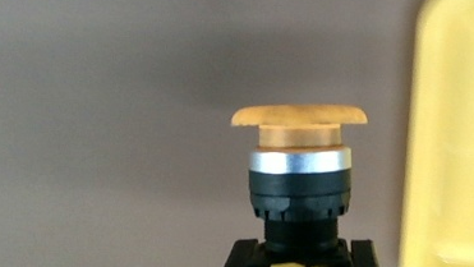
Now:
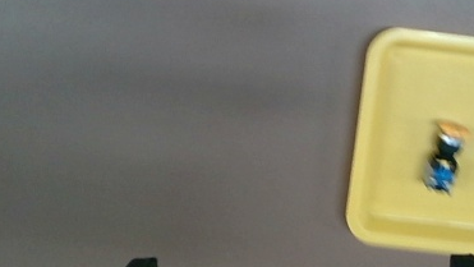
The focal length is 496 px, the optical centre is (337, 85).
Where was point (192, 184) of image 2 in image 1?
[172, 218]
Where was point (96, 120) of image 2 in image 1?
[22, 138]
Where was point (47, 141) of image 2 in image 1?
out of view
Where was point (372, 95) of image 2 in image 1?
[432, 92]
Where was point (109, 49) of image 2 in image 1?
[9, 36]
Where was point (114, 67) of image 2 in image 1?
[24, 63]
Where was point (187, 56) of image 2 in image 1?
[124, 40]
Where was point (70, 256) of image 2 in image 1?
out of view
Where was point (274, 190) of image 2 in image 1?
hidden
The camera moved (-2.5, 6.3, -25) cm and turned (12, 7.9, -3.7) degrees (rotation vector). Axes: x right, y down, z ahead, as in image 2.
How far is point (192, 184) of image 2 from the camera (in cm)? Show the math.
In image 1: (172, 218)
Lens distortion: small
Corrected for the turn = (172, 218) rotated by (-12, -7.9, 3.7) degrees = (60, 335)
Shift in y = 335 - 184 = 151 px
Pixels from centre = 335 - 85 = 250 px
Depth = (focal length * move down - pixels from centre * move ahead) / shift = (496 * 6.3 - 250 * (-25)) / 151 = (3124.8 - (-6250)) / 151 = 9374.8 / 151 = 62.1 cm
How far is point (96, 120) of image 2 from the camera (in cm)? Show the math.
In image 1: (22, 138)
Lens distortion: small
Corrected for the turn = (22, 138) rotated by (-12, -7.9, 3.7) degrees = (-109, 233)
Shift in x = -109 - 96 = -205 px
Pixels from centre = -109 - 337 = -446 px
Depth = (focal length * move right - pixels from centre * move ahead) / shift = (496 * (-2.5) - (-446) * (-25)) / (-205) = (-1240 - 11150) / (-205) = -12390 / (-205) = 60.4 cm
